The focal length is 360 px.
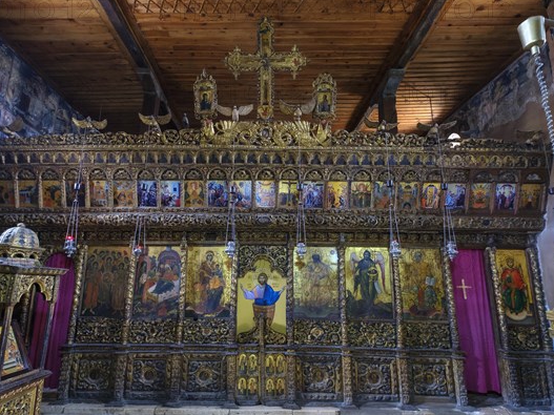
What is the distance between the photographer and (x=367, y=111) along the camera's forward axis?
6.97 metres

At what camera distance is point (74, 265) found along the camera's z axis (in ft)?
18.6

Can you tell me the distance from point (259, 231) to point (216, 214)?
756 millimetres

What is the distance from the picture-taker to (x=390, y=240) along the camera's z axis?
565 cm

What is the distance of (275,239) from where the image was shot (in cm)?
585

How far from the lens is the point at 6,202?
5.49m

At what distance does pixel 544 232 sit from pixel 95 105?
8.79 meters

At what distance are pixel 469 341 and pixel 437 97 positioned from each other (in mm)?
4808

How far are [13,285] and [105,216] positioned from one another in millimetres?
2277

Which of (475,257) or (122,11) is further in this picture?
(475,257)

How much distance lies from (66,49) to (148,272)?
3.99m

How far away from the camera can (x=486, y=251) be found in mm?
5925

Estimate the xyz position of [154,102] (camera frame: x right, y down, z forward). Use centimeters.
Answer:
(-228, -195, 653)

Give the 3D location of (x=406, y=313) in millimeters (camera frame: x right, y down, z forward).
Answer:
(2020, 1665, 5695)

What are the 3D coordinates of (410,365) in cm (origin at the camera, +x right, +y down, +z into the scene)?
(202, 239, 551)

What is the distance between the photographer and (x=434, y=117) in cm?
843

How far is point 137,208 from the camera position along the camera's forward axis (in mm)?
5648

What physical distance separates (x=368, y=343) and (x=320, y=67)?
15.7 ft

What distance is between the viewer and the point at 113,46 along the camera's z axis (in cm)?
582
